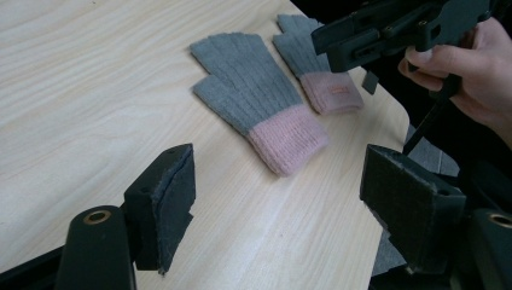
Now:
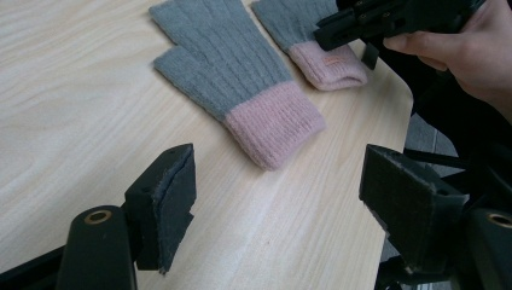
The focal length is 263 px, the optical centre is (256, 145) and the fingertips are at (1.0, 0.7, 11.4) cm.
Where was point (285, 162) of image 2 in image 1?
[296, 170]
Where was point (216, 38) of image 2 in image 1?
[241, 68]
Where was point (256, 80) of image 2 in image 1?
[273, 103]
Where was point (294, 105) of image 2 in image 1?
[303, 124]
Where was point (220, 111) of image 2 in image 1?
[245, 128]
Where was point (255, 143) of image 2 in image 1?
[272, 154]
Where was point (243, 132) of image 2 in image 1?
[262, 145]
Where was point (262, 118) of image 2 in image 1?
[278, 134]
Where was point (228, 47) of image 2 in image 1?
[251, 76]
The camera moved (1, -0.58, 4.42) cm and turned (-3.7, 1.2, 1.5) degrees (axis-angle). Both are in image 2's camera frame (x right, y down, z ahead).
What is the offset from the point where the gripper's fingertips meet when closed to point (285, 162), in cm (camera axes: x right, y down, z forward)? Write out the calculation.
Same point in image 1: (296, 170)
Lens distortion: small
Without the rotation = (296, 170) rotated by (3.7, -1.2, -1.5) degrees = (291, 152)
Disparity in y = 152 − 162 = -10 px
Pixels from centre = 152 − 145 = 7 px
Depth = (focal length × move down − pixels from centre × move ahead) / disparity = (263 × (-0.58) − 7 × 4.42) / (-10) = (-152.54 − 30.94) / (-10) = -183.48 / (-10) = 18.3 cm
Right of the camera = (x − centre x) × depth / focal length = (285 − 256) × 18.3 / 263 = 2.0 cm
Down from the camera = (y − centre y) × depth / focal length = (162 − 145) × 18.3 / 263 = 1.2 cm
From the fingertips = (right, down, depth) − fingertips = (2.0, 1.2, 18.3) − (1.0, 0.7, 11.4) = (1.0, 0.5, 6.9) cm
Between the fingers? no
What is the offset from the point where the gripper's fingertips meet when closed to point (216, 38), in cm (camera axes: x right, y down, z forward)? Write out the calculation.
Same point in image 1: (241, 68)
Lens distortion: small
Without the rotation = (241, 68) rotated by (3.7, -1.2, -1.5) degrees = (233, 50)
Disparity in x = 233 − 216 = 17 px
Pixels from centre = 233 − 256 = -23 px
Depth = (focal length × move right − pixels from centre × move ahead) / disparity = (263 × 1 − (-23) × 4.42) / 17 = (263 − (-101.66)) / 17 = 364.66 / 17 = 21.5 cm
Right of the camera = (x − centre x) × depth / focal length = (216 − 256) × 21.5 / 263 = -3.3 cm
Down from the camera = (y − centre y) × depth / focal length = (38 − 145) × 21.5 / 263 = -8.7 cm
From the fingertips = (right, down, depth) − fingertips = (-3.3, -8.7, 21.5) − (1.0, 0.7, 11.4) = (-4.3, -9.4, 10.1) cm
Between the fingers? no
